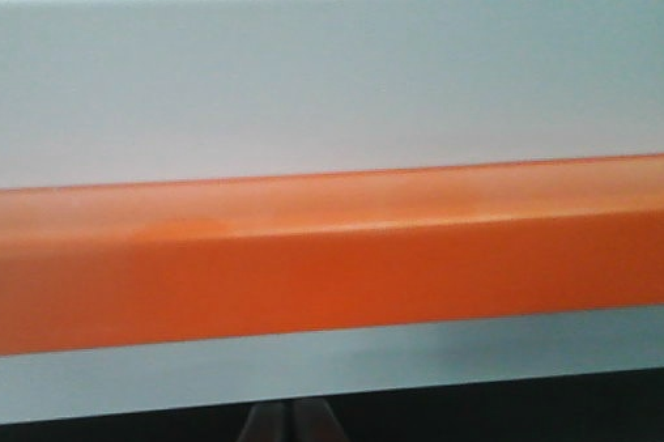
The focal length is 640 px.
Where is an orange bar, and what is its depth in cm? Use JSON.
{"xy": [42, 270], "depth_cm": 12.5}
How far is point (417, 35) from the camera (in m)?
0.13
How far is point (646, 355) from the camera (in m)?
0.18
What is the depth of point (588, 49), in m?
0.14
